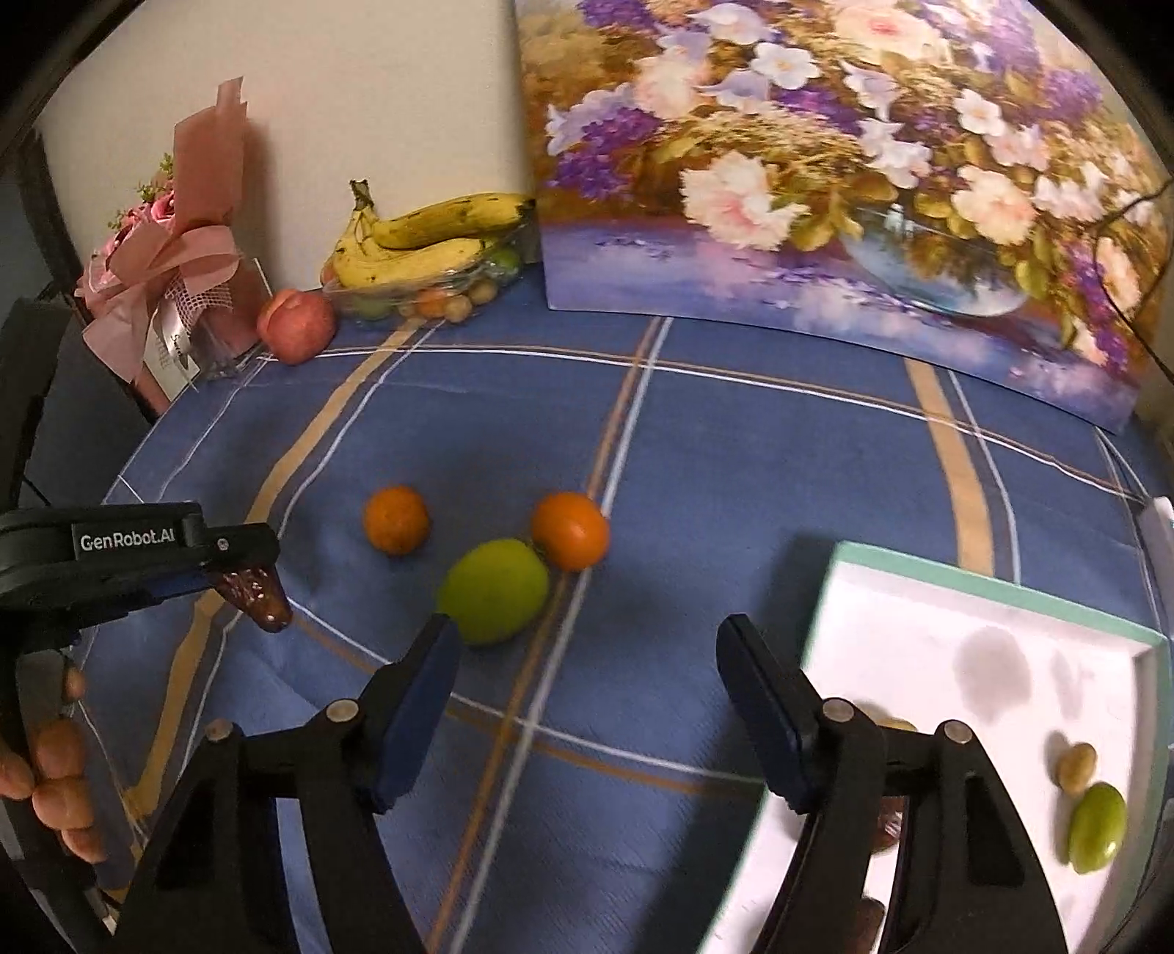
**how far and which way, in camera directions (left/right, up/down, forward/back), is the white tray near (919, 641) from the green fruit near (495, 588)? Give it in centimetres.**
Right 18.9 centimeters, down 2.9 centimeters and back 1.8 centimeters.

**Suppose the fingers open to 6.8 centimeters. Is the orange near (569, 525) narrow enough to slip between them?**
Yes.

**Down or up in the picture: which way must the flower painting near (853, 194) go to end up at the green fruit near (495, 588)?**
Down.

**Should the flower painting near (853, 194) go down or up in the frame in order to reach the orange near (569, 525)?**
Down.

